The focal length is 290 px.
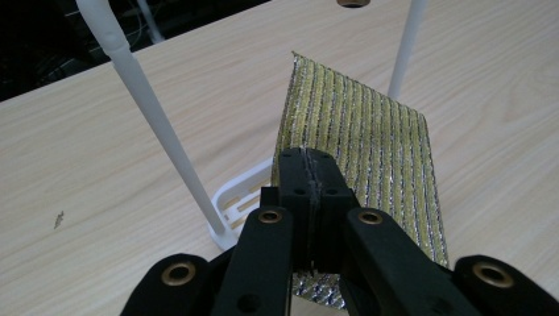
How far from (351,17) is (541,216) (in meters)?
0.319

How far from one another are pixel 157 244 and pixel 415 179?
191mm

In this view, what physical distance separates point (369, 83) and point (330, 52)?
0.075m

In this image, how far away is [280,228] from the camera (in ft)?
0.227

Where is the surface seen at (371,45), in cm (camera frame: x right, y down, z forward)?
(11.5, -14.2, 35.7)

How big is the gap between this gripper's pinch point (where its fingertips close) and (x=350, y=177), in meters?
0.037

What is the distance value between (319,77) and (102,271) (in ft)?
0.693

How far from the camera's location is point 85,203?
0.825ft

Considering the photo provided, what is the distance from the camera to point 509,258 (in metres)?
0.196

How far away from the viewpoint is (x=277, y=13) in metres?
0.423

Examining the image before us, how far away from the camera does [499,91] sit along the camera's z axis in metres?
0.291

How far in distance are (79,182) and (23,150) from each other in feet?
0.300

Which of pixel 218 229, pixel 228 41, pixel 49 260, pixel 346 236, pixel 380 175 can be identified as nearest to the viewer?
pixel 346 236

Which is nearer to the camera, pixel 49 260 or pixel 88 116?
pixel 49 260

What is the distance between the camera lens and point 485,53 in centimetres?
32.8

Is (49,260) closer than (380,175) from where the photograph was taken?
No

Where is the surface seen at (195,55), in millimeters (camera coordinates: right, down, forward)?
(-111, -135, 377)

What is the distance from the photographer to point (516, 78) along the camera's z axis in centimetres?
30.0

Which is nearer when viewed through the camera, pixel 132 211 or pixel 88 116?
pixel 132 211

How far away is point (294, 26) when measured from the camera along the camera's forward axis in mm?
398

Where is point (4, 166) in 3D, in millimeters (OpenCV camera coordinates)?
(-276, 8, 285)

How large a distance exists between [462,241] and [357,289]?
6.95 inches

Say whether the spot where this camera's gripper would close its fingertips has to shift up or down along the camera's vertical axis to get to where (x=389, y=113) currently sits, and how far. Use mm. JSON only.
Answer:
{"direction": "up", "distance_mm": 34}

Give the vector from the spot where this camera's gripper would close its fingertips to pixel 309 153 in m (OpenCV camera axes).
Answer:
(0.003, -0.010, 0.012)

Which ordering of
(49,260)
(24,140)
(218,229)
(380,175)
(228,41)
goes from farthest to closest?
(228,41)
(24,140)
(49,260)
(218,229)
(380,175)

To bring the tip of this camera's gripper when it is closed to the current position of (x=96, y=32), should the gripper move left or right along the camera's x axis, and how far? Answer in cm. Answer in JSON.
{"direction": "left", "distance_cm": 6.2}

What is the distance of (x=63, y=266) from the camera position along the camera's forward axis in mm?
219
